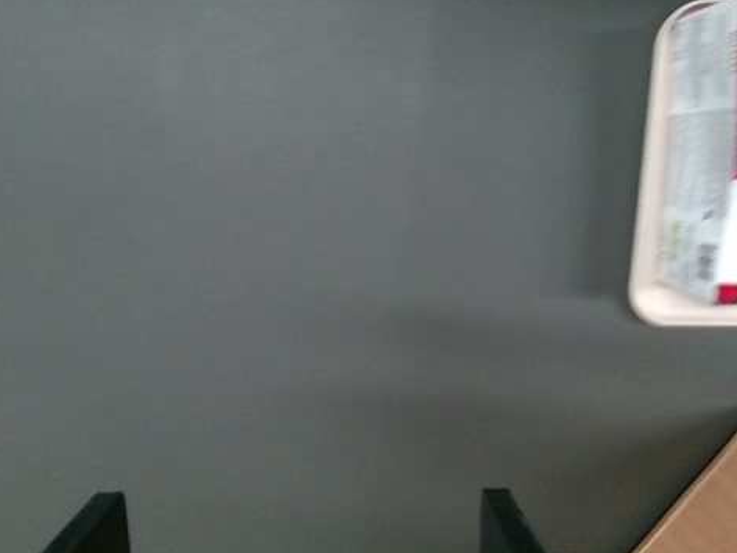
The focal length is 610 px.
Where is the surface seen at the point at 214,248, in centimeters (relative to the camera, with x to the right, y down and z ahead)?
(-13.7, -2.5, 53.3)

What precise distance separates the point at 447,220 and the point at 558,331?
0.143 meters

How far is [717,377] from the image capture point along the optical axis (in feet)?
1.842

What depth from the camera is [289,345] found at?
21.69 inches

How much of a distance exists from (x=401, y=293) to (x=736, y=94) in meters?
0.286

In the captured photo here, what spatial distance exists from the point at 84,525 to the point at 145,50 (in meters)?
0.464

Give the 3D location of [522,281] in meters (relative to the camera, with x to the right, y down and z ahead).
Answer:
(0.136, 0.005, 0.541)

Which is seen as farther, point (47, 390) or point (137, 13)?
point (47, 390)

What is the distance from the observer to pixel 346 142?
51.7 centimetres

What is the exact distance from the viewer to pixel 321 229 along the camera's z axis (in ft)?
1.741

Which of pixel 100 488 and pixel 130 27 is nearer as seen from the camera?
pixel 130 27

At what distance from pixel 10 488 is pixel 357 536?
1.149 feet

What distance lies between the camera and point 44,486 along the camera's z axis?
57.7 cm

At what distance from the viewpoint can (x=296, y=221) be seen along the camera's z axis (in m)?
0.529

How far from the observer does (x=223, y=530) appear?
58.8 centimetres

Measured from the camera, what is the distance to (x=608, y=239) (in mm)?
535
